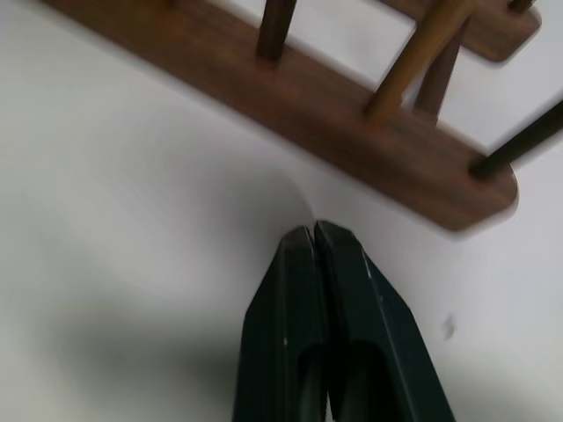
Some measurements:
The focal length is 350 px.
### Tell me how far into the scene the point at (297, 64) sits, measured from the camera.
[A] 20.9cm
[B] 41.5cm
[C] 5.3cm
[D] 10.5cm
D

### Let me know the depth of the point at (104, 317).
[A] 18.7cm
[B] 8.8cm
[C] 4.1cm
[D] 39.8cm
B

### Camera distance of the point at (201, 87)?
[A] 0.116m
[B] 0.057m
A

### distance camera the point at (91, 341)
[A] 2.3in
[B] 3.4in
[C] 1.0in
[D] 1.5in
B

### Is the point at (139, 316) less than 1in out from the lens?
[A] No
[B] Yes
A

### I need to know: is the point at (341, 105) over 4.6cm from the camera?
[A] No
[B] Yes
B

